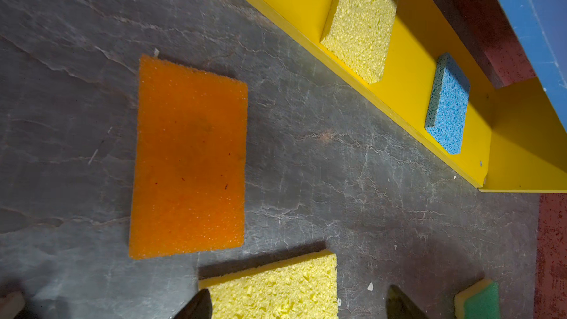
<question>Could you tell me how far apart the yellow sponge near (274, 303) and the orange sponge near (191, 151) really are?
A) 79 millimeters
B) 203 millimeters
C) 127 millimeters
D) 49 millimeters</question>
<answer>C</answer>
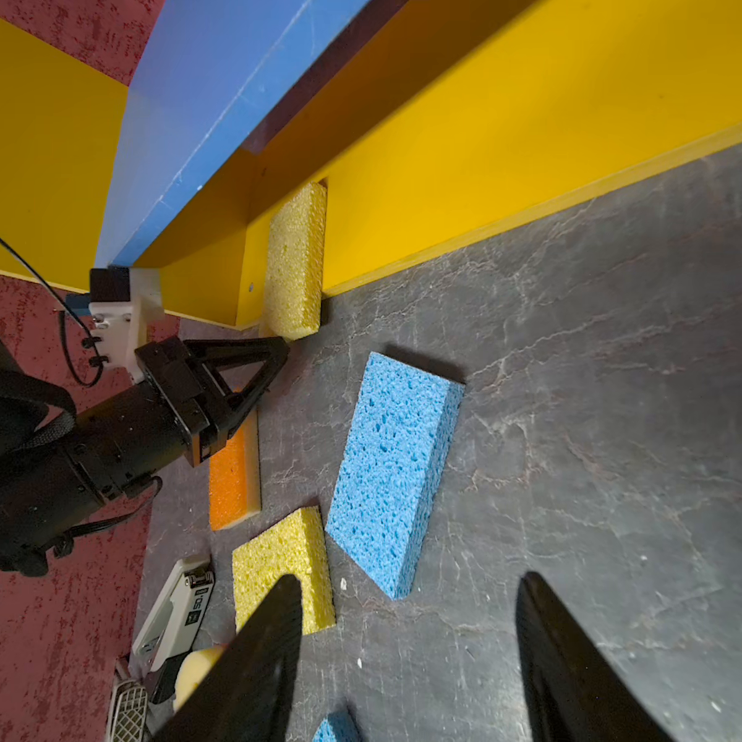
<question>Could you tell me how far apart the orange sponge near (234, 488) and the blue sponge near (407, 405) really are?
A) 223 millimeters
B) 364 millimeters</question>
<answer>A</answer>
